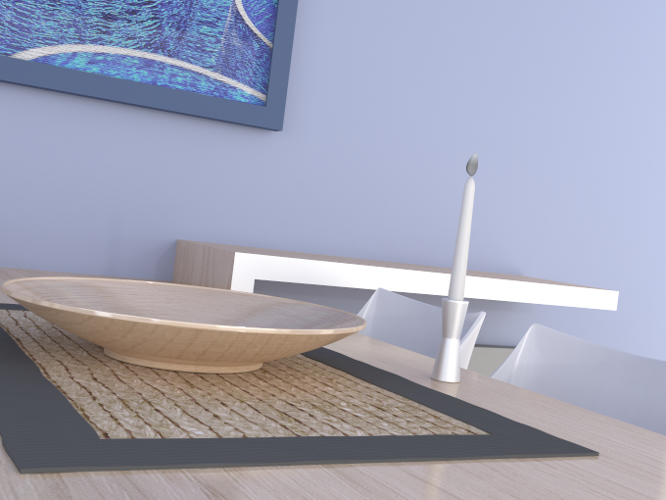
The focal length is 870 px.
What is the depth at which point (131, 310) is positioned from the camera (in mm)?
1348

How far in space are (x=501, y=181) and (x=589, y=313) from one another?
0.66 meters

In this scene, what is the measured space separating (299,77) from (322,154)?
0.80ft

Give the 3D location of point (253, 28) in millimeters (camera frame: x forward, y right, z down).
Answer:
(2503, -229, -635)

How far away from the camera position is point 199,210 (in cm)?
254

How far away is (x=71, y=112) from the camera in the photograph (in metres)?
2.36

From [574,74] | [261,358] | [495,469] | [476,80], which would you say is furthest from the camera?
[574,74]

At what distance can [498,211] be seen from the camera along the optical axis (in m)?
3.05

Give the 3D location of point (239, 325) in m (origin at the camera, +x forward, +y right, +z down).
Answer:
(1.37, -0.15, 0.12)

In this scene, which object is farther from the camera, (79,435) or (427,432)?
(427,432)

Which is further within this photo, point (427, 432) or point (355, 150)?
point (355, 150)

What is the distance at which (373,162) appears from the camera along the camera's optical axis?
2799 mm

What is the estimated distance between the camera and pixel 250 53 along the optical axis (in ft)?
8.22

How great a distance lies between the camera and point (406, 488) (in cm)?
72

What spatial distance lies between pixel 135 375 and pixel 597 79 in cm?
261

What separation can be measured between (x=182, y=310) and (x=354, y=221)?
1436 millimetres

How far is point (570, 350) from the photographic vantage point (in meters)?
1.62

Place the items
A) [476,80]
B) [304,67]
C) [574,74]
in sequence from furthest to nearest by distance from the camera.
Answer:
[574,74] → [476,80] → [304,67]

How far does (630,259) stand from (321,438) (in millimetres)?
2783

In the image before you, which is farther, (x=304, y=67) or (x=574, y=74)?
(x=574, y=74)

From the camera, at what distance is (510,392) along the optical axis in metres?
1.27

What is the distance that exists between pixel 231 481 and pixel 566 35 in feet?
9.13

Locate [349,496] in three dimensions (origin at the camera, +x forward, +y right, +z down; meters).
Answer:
(0.68, 0.01, 0.19)
